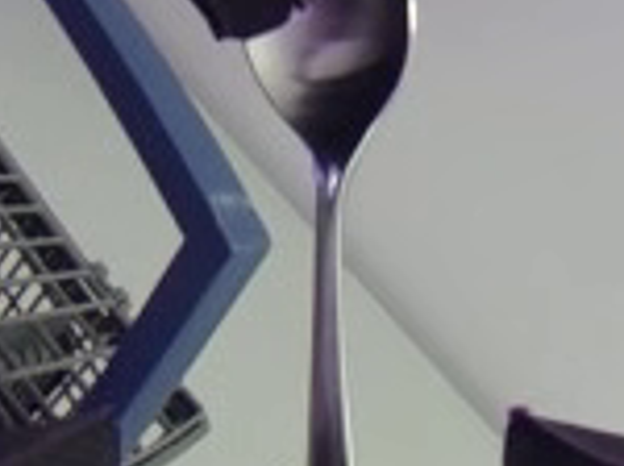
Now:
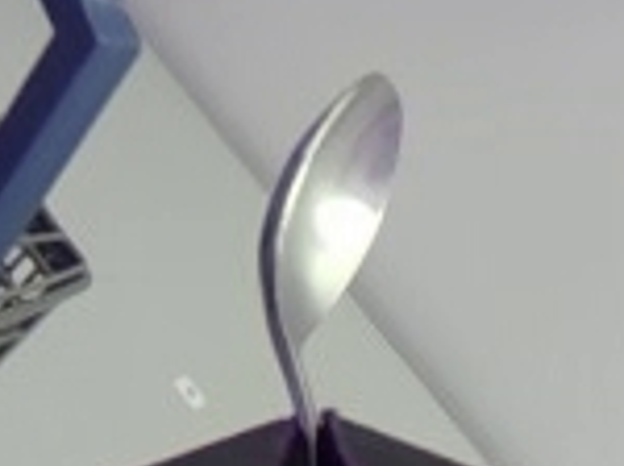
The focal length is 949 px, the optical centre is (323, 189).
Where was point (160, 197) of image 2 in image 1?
hidden
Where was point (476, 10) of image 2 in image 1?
[547, 76]
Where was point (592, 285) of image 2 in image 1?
out of view
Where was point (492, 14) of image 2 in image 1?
[564, 79]
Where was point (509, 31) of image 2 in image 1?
[582, 95]
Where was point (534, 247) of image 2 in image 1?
[617, 310]
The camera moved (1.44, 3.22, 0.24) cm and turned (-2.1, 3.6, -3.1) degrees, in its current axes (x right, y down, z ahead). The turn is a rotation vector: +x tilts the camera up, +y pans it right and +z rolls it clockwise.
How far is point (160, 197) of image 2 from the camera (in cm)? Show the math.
Match in image 1: hidden, so can't triangulate
Depth by eye ≈ 62.1 cm
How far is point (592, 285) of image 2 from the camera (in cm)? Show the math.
Match in image 1: out of view, so can't triangulate
Depth by eye ≈ 67.7 cm
